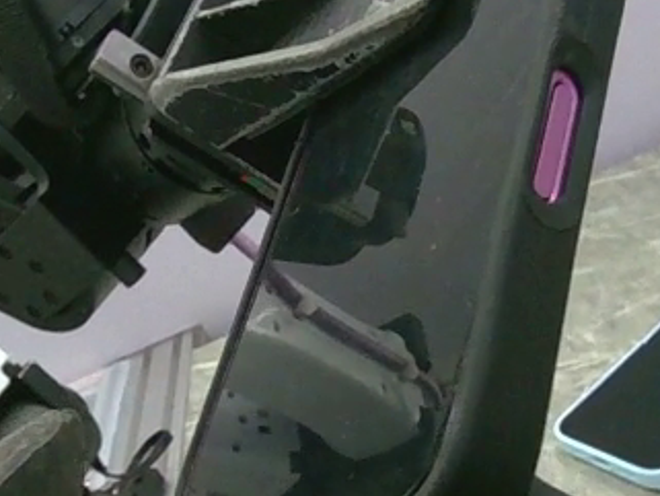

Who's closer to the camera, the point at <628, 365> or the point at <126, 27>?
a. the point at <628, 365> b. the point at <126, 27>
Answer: b.
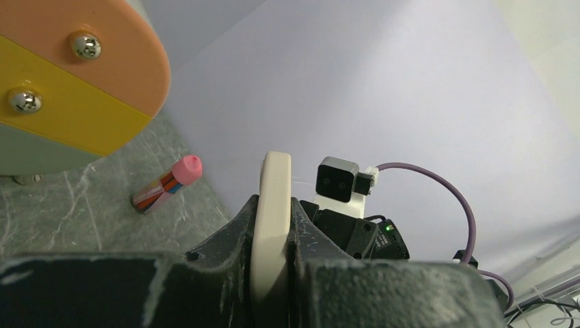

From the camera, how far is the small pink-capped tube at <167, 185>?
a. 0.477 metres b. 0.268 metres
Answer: a.
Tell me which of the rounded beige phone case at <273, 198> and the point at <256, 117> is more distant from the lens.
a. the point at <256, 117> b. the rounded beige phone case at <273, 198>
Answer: a.
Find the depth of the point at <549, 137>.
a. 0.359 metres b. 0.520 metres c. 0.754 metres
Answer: c.
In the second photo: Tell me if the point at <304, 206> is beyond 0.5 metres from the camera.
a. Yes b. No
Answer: b.
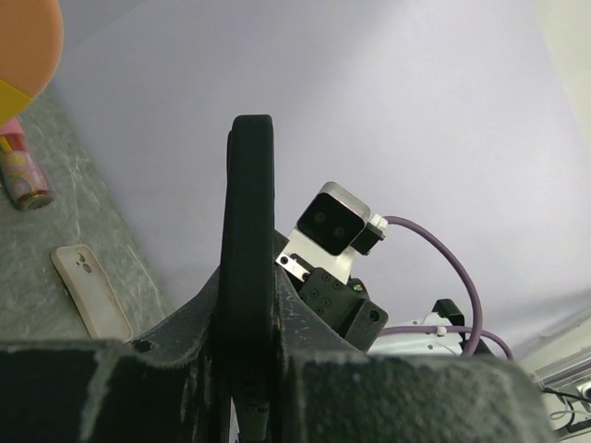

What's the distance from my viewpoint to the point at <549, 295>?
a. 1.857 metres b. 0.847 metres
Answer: b.
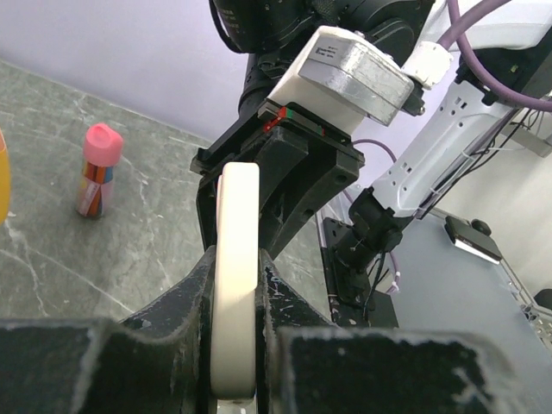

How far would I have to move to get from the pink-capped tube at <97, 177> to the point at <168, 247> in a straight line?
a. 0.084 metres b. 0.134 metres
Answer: b.
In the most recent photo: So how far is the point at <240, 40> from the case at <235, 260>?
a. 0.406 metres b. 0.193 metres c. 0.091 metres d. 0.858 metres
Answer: b.
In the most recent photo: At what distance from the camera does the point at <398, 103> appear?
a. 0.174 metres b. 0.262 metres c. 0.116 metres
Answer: a.
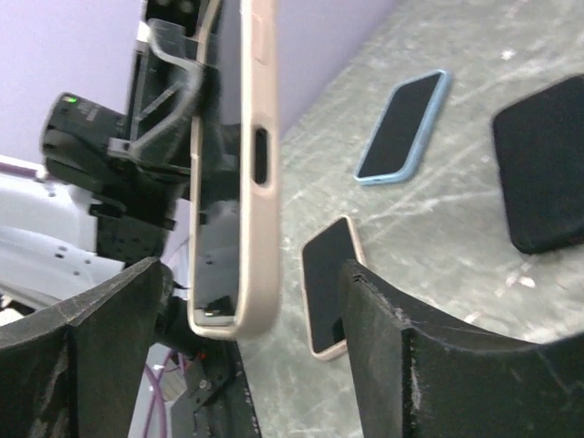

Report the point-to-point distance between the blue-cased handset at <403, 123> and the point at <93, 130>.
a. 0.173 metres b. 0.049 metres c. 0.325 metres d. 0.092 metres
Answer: c.
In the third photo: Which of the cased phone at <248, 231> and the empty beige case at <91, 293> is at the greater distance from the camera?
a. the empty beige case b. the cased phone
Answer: a.
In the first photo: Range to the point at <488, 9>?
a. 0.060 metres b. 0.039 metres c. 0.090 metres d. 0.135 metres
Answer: d.
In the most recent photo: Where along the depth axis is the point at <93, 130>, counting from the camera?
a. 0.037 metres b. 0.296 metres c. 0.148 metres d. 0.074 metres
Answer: b.
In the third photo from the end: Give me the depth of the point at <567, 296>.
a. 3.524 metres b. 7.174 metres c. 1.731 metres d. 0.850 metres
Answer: d.
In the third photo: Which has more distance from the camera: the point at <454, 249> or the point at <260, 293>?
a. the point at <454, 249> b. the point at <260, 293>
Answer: a.
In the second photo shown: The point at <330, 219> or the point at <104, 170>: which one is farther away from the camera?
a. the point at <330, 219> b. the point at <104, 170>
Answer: b.
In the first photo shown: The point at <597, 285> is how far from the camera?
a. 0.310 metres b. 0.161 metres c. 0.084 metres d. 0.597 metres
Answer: d.
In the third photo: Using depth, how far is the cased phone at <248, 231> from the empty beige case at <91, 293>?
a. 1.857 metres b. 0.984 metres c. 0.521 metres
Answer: c.
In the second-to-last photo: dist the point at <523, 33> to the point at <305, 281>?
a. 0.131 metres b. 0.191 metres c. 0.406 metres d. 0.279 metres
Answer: c.
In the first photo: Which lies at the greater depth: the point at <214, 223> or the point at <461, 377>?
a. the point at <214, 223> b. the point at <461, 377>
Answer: a.
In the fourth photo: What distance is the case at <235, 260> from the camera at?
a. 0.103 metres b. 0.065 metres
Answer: a.
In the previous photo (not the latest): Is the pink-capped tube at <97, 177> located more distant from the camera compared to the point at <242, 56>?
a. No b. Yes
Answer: a.
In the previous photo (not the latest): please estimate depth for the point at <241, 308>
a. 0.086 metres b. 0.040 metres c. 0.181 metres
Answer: a.
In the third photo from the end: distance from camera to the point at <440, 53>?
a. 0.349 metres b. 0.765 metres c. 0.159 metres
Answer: b.
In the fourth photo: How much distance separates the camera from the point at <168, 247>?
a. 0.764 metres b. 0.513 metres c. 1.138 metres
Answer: b.
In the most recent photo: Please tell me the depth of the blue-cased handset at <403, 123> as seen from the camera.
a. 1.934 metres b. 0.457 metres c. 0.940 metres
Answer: b.
